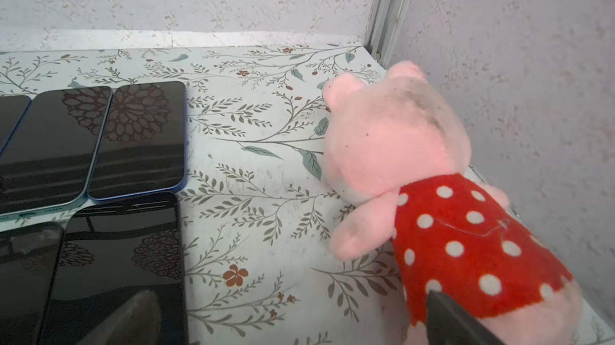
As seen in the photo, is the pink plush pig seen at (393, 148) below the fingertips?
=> no
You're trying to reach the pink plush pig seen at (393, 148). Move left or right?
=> right
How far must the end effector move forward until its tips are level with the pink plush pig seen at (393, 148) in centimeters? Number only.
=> 9.1
